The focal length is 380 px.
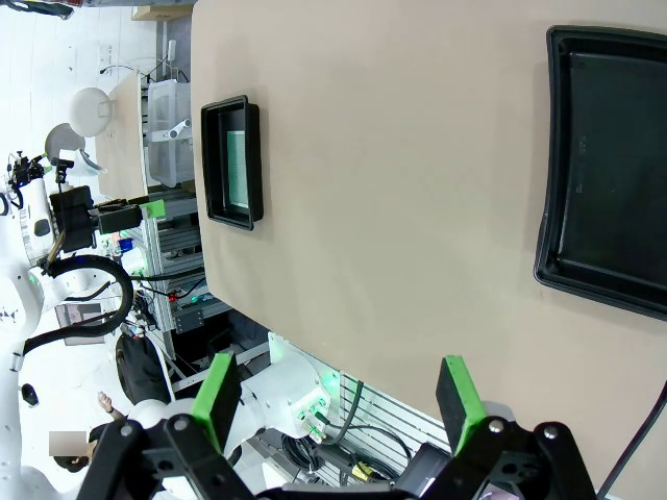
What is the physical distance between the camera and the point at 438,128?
1.024 feet

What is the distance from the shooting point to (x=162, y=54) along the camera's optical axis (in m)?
2.702

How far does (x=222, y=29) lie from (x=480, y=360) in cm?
60.2

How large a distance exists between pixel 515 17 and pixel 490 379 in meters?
0.329

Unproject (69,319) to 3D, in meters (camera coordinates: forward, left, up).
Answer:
(2.011, 1.750, -0.392)

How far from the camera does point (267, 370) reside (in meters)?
0.759

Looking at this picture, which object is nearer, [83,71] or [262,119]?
[262,119]

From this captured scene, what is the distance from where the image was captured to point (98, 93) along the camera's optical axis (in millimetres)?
1450

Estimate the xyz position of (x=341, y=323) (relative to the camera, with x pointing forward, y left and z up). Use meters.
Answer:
(0.471, -0.010, -0.081)

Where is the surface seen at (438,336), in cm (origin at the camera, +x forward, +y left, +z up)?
(36.7, -10.7, -7.9)

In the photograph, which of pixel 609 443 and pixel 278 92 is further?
pixel 278 92

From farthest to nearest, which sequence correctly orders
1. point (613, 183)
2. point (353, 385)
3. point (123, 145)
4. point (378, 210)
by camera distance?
point (123, 145) → point (353, 385) → point (378, 210) → point (613, 183)

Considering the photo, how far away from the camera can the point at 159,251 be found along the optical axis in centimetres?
155.9

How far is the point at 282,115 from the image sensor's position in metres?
0.455

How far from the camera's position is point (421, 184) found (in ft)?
1.115

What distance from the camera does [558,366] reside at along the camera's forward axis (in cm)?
27.7

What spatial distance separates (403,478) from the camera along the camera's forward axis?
22.03 inches

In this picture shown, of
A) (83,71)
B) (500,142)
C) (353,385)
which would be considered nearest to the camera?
(500,142)

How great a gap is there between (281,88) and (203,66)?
0.786 feet

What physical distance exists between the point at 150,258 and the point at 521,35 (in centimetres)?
162.4

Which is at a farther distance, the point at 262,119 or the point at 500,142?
the point at 262,119

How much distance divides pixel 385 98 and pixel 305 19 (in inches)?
6.38

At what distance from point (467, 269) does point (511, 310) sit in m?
0.056
